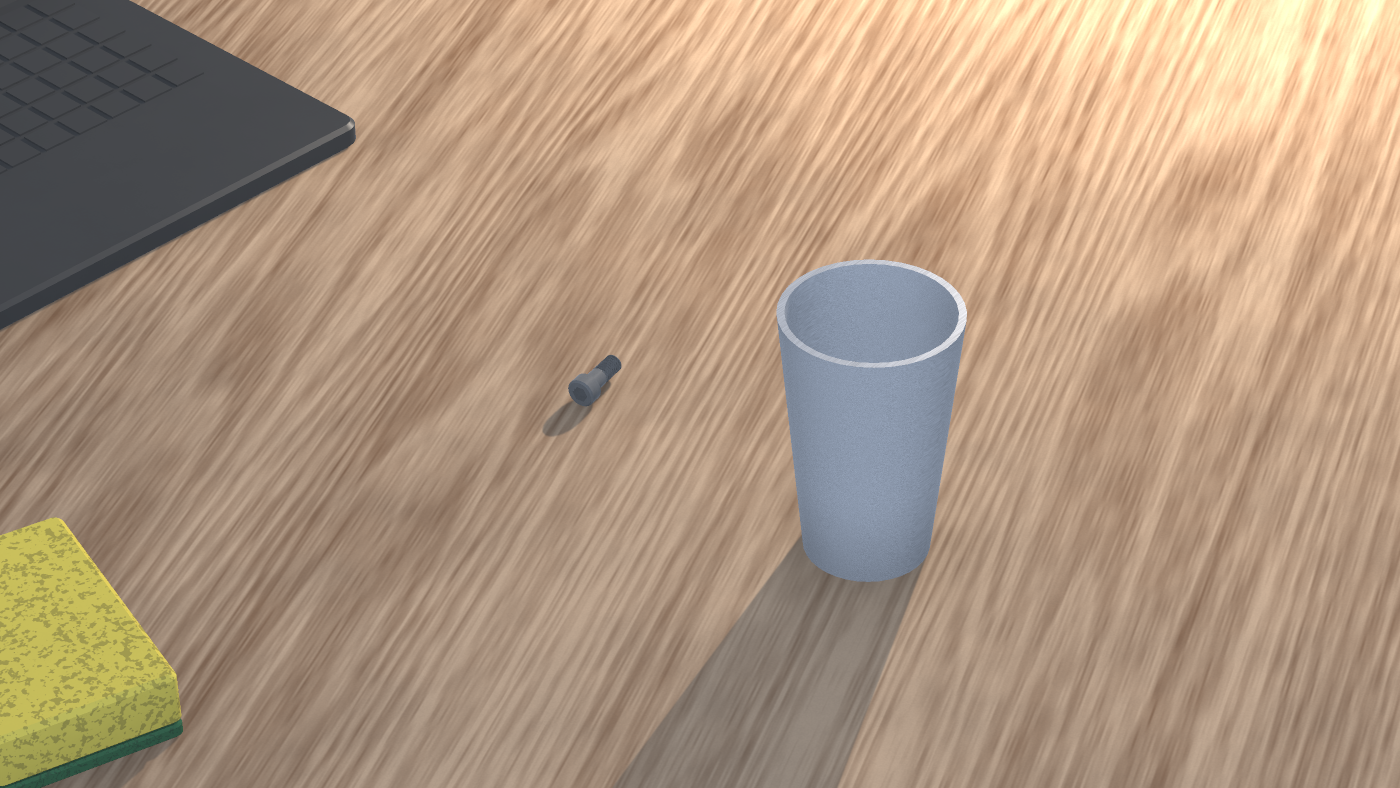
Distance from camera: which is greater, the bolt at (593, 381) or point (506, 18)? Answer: point (506, 18)
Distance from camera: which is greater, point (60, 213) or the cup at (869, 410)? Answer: point (60, 213)
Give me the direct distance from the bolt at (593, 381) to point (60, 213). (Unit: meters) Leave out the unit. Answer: 0.27
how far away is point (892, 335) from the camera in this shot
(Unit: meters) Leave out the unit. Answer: 1.39
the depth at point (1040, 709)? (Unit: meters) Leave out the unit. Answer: 1.33
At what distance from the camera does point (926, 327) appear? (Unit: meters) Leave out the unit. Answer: 1.38
